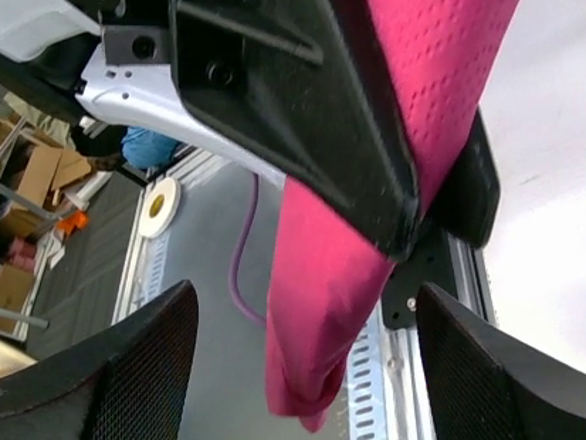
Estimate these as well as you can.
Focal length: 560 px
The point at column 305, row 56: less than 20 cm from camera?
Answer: yes
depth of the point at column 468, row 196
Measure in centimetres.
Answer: Estimated at 9 cm.
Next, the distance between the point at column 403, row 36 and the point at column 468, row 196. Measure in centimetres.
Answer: Looks like 3 cm.
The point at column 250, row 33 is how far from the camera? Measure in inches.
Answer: I'd say 4 in.
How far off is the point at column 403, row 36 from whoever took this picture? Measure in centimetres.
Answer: The depth is 8 cm.
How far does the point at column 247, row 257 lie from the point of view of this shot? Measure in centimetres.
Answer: The camera is 69 cm from the point at column 247, row 257.
